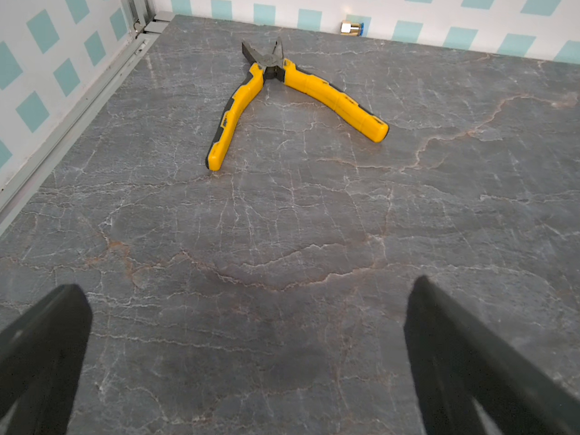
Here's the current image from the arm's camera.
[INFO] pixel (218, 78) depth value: 38.5 cm.
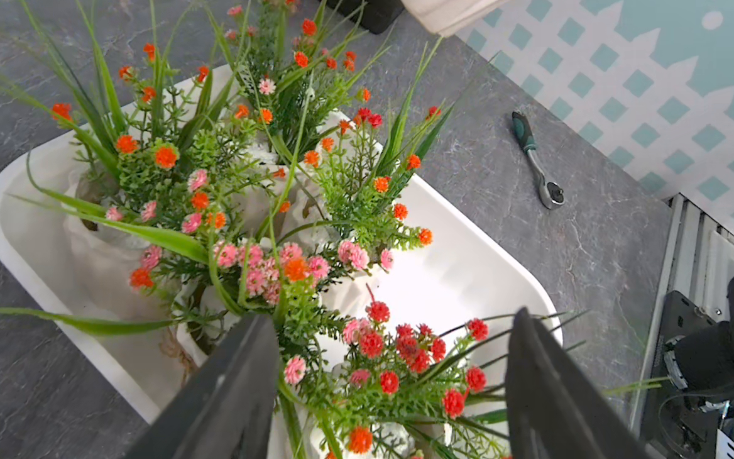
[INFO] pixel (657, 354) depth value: 47.2 cm.
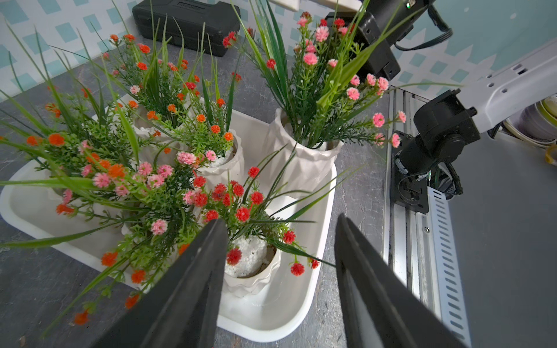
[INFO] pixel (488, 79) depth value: 29.0 cm.
